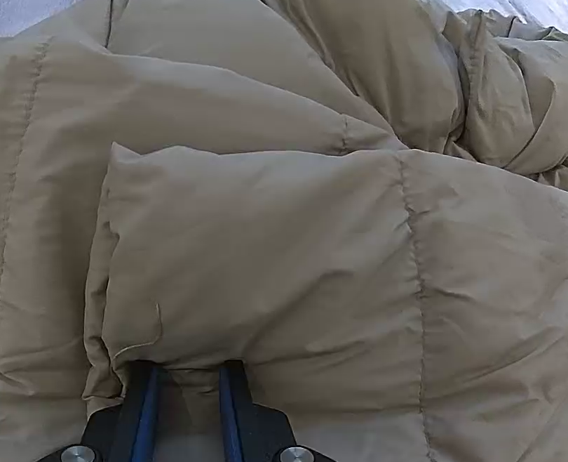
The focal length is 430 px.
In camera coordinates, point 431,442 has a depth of 11.1 cm.
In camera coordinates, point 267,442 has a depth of 8.2 cm.
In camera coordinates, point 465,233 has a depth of 12.5 cm.
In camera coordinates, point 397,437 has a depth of 10.9 cm.
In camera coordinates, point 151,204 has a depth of 9.9 cm.
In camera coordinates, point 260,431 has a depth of 8.5 cm.
